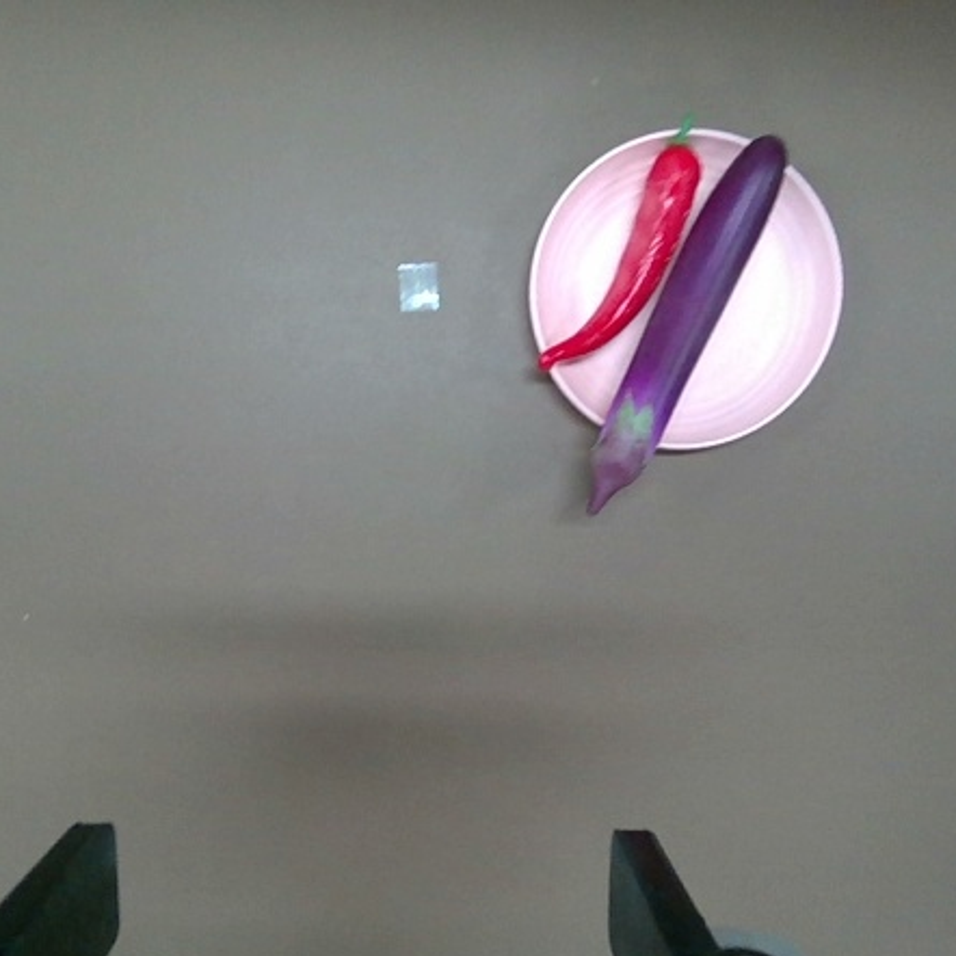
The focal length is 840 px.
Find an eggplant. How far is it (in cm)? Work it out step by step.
Position in the image: (719, 247)
Endpoints: (588, 513), (770, 137)
Apparent size = √((770 − 588)² + (513 − 137)²) = 418 px
Actual size ≈ 24.9 cm
Distance = focal length × actual size / apparent size = 840 × 24.9 / 418 = 50.0 cm
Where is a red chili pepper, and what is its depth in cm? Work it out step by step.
Position in the image: (669, 189)
Endpoints: (578, 355), (696, 155)
Apparent size = √((696 − 578)² + (355 − 155)²) = 232 px
Actual size ≈ 13.9 cm
Distance = focal length × actual size / apparent size = 840 × 13.9 / 232 = 50.3 cm
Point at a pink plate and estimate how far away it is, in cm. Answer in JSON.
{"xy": [771, 340], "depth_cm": 54.2}
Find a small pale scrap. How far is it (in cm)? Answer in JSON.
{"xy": [420, 293], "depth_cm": 54.9}
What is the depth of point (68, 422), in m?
0.56
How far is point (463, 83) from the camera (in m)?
0.53
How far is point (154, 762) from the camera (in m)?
0.59
